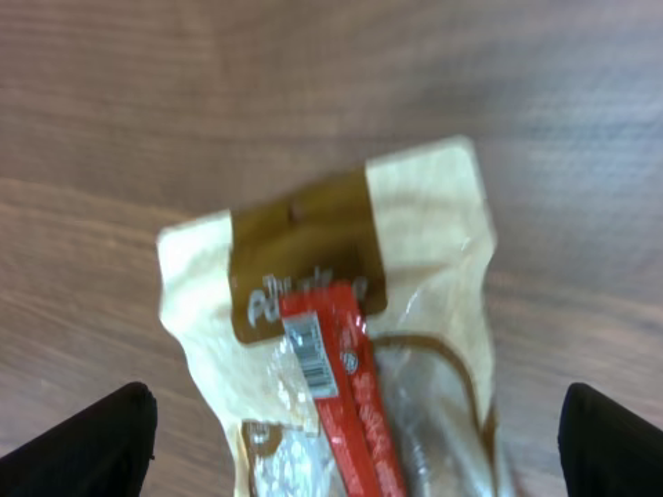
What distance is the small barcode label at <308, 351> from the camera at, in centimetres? 17.7cm.
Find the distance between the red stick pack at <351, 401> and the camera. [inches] 6.8in.
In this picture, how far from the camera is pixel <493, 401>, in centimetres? 19.1cm.
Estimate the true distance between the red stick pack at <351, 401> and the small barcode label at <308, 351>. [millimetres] 25mm.
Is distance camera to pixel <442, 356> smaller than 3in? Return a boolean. False
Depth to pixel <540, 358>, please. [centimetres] 18.2cm.
